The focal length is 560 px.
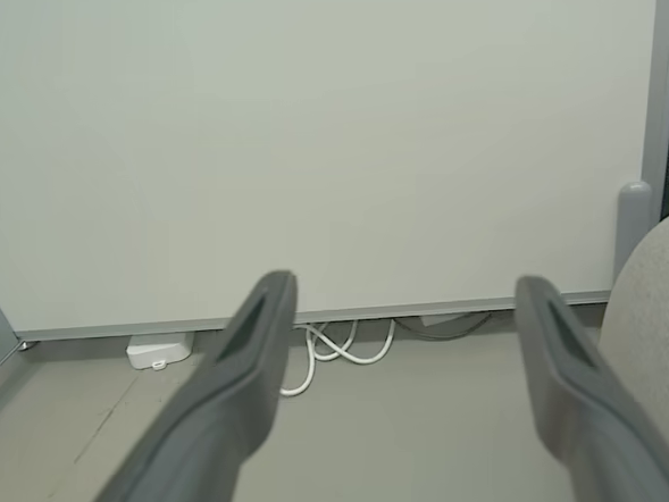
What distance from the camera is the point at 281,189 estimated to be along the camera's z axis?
0.731m

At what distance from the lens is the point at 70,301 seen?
0.892 m

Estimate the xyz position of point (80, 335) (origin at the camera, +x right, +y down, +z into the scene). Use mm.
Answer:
(-398, 135, 926)

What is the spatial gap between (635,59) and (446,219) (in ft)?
0.942

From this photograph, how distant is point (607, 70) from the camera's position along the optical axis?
586 mm

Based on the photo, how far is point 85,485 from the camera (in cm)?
73.1

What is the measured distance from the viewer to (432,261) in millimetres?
749

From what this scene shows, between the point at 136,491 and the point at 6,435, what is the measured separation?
3.065 feet

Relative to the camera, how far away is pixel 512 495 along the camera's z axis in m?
0.586

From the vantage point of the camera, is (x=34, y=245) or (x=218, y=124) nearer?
(x=218, y=124)

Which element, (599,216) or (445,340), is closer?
(599,216)

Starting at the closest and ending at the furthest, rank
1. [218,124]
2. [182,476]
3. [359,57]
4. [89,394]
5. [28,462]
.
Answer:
[182,476], [359,57], [218,124], [28,462], [89,394]

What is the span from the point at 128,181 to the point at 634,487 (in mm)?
775

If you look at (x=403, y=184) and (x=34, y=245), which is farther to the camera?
(x=34, y=245)

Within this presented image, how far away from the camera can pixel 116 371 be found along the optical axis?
36.63 inches

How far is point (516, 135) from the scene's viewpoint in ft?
2.105

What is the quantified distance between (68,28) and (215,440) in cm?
71.8

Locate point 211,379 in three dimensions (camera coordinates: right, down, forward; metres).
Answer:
(-0.018, 0.019, 0.084)

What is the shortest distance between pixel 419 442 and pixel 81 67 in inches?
23.80

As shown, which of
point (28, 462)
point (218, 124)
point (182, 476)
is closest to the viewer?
point (182, 476)

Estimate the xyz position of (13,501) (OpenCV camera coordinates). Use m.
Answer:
(-0.403, 0.316, 0.736)

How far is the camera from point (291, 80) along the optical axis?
657 millimetres

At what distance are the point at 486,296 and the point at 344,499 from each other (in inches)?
12.84
